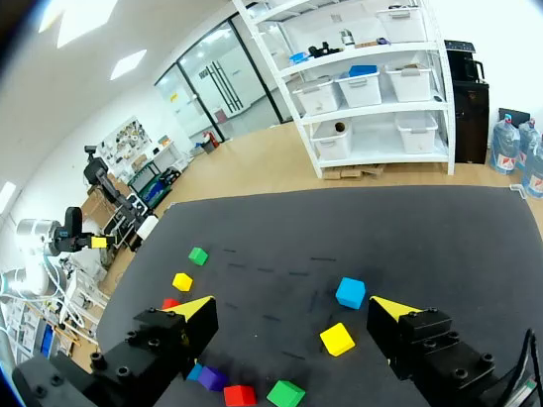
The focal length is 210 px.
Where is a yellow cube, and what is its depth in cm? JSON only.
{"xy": [338, 342], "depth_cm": 21.5}
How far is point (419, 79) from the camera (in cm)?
86.5
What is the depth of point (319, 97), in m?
1.211
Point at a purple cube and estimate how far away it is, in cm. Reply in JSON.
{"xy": [215, 381], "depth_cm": 22.4}
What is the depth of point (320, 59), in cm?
100.4
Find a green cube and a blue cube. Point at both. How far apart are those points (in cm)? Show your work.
Green cube: pixel (285, 396), depth: about 18.5 cm
Blue cube: pixel (351, 292), depth: about 25.4 cm
Difference in the image plane: about 14.1 cm
Depth difference = 25.4 - 18.5 = 6.9 cm
Distance = sqrt(difference in the image plane^2 + depth difference^2) = sqrt(14.1^2 + 6.9^2) = 15.7 cm
